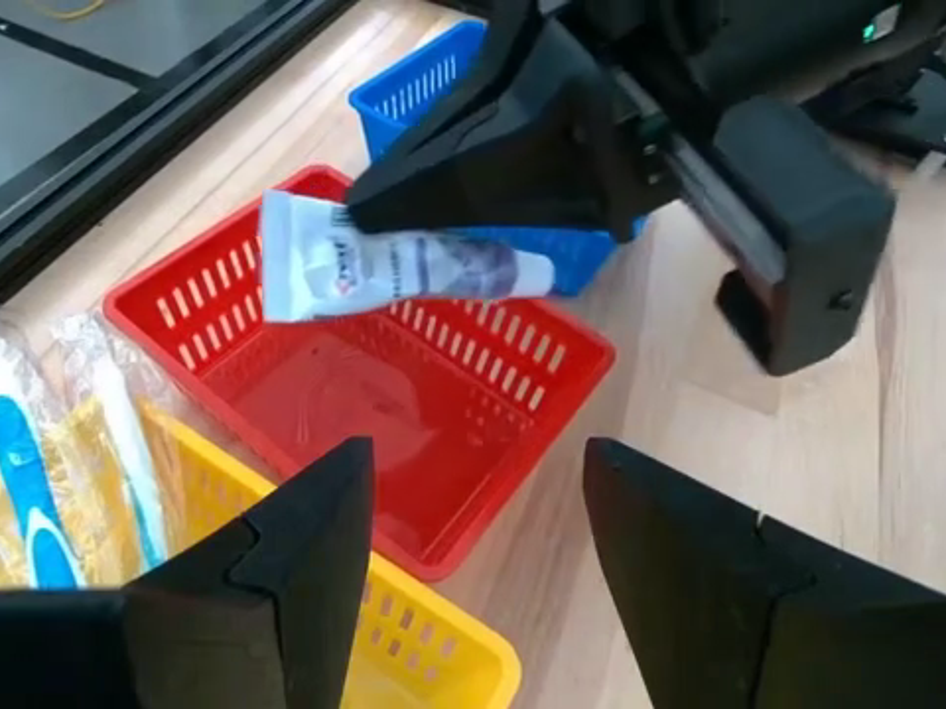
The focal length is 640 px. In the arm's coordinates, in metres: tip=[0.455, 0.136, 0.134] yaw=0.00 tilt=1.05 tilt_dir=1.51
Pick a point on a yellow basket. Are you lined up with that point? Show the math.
Yellow basket: at (430, 660)
Going straight down, the gripper lands at: (430, 635)
Gap right in the picture ≈ 0.002 m
Gap up in the picture ≈ -0.001 m
Picture right, in the arm's axes = (cos(yaw), sin(yaw)) = (cos(0.00), sin(0.00)) = (1.000, 0.000)
Picture up, in the arm's axes = (-sin(yaw), cos(yaw)) = (0.000, 1.000)
Move = gap right × picture right + gap up × picture up = 0.002 × (1.000, 0.000) + (-0.001) × (0.000, 1.000) = (0.002, -0.001) m
New position = tip + move = (0.455, 0.136) + (0.002, -0.001) = (0.457, 0.135) m
Length of the move = √(0.002² + (-0.001)²) = 0.002 m
Lined up (within 0.02 m)? 0.002 < 0.02, so yes
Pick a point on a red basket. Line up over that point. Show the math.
Red basket: at (462, 381)
Going straight down, the gripper lands at: (430, 635)
Gap right in the picture ≈ 0.018 m
Gap up in the picture ≈ 0.121 m
Picture right, in the arm's axes = (cos(yaw), sin(yaw)) = (cos(0.00), sin(0.00)) = (1.000, 0.000)
Picture up, in the arm's axes = (-sin(yaw), cos(yaw)) = (0.000, 1.000)
Move = gap right × picture right + gap up × picture up = 0.018 × (1.000, 0.000) + 0.121 × (0.000, 1.000) = (0.018, 0.121) m
New position = tip + move = (0.455, 0.136) + (0.018, 0.121) = (0.473, 0.257) m
Length of the move = √(0.018² + 0.121²) = 0.122 m
Lined up before moving (within 0.02 m)? 0.122 ≥ 0.02, so no
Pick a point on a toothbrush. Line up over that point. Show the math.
Toothbrush: at (6, 416)
Going straight down, the gripper lands at: (430, 635)
Gap right in the picture ≈ -0.124 m
Gap up in the picture ≈ 0.049 m
Picture right, in the arm's axes = (cos(yaw), sin(yaw)) = (cos(0.00), sin(0.00)) = (1.000, 0.000)
Picture up, in the arm's axes = (-sin(yaw), cos(yaw)) = (0.000, 1.000)
Move = gap right × picture right + gap up × picture up = -0.124 × (1.000, 0.000) + 0.049 × (0.000, 1.000) = (-0.124, 0.049) m
New position = tip + move = (0.455, 0.136) + (-0.124, 0.049) = (0.331, 0.185) m
Length of the move = √((-0.124)² + 0.049²) = 0.133 m
Lined up before moving (within 0.02 m)? 0.133 ≥ 0.02, so no
